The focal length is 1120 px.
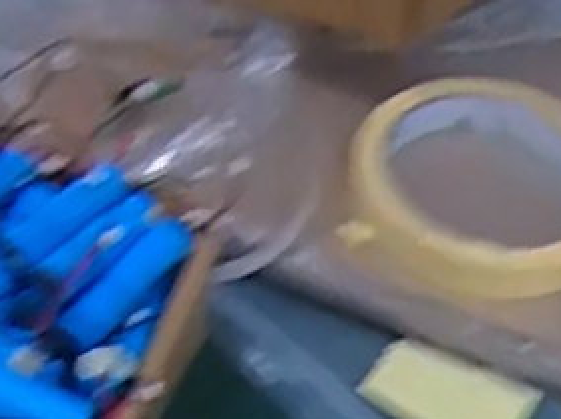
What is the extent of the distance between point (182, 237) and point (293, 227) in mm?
64

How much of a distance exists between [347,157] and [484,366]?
9.0 cm

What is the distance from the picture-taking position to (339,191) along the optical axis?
1.357 feet

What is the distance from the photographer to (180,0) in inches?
17.12

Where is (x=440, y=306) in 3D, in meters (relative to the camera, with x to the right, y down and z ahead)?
(0.055, 0.034, 0.395)

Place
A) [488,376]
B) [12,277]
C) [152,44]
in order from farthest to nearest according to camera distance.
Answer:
[152,44], [488,376], [12,277]

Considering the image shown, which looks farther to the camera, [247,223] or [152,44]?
[152,44]

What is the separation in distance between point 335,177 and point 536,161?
3.46 inches

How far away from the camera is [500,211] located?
459 mm

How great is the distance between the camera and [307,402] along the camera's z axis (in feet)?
1.241

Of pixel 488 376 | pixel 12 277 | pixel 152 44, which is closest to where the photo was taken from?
pixel 12 277

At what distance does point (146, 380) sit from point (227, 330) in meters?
0.079

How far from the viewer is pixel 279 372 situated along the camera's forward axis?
1.258ft

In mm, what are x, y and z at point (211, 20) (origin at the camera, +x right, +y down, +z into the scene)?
(-27, -75, 444)

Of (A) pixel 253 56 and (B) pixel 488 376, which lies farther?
(A) pixel 253 56

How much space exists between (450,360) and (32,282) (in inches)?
5.90

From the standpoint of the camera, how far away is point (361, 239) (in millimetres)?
405

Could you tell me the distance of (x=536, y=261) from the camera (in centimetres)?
39.7

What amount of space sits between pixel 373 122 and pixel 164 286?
0.124 meters

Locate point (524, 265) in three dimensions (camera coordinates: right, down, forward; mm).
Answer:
(85, 19, 397)

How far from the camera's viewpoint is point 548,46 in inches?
19.10

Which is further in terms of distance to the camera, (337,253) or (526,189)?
(526,189)

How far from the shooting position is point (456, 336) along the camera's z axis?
392mm
